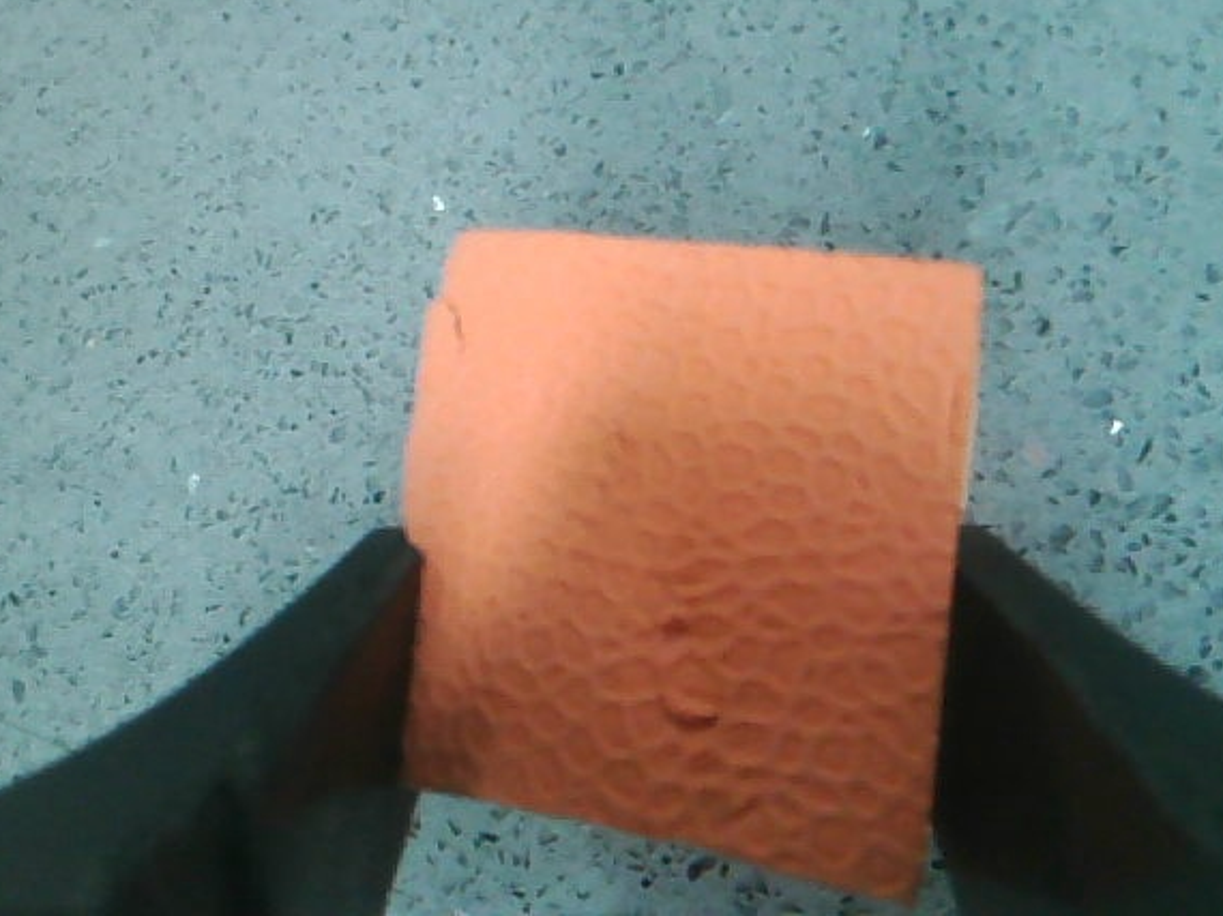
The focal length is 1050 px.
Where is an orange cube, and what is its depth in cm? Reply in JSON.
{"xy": [694, 571], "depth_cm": 10.0}
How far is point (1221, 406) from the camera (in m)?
0.151
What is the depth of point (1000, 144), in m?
0.172
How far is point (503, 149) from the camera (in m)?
0.198
